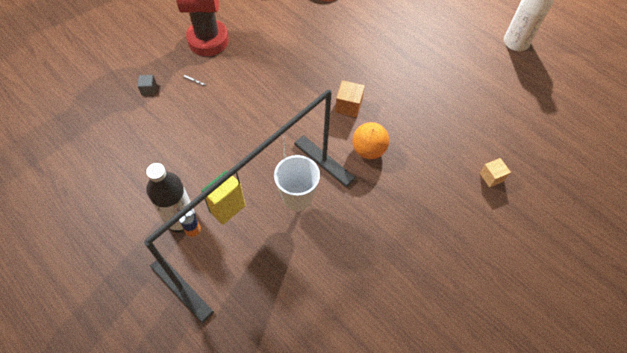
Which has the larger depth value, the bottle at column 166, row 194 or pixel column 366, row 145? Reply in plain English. From the camera's viewpoint, the farther of the bottle at column 166, row 194 and pixel column 366, row 145 is pixel column 366, row 145.
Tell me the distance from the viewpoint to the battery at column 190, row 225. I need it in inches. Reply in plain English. The depth of the battery at column 190, row 225 is 31.3 inches.
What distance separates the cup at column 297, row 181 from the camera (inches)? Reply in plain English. The camera sees the cup at column 297, row 181 at a depth of 40.0 inches.
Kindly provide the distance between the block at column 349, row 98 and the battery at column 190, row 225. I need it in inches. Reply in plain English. Between the block at column 349, row 98 and the battery at column 190, row 225, the distance is 20.2 inches.
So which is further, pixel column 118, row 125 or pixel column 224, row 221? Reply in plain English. From the camera's viewpoint, the farther of pixel column 118, row 125 and pixel column 224, row 221 is pixel column 118, row 125.
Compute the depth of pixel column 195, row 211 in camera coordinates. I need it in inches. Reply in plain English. Relative to the camera, pixel column 195, row 211 sits at a depth of 41.7 inches.
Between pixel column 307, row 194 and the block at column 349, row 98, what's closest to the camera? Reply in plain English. Comparing pixel column 307, row 194 with the block at column 349, row 98, the nearer to the camera is pixel column 307, row 194.
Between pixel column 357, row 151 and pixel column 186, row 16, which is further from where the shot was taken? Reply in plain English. Of pixel column 186, row 16 and pixel column 357, row 151, the more remote from the camera is pixel column 186, row 16.
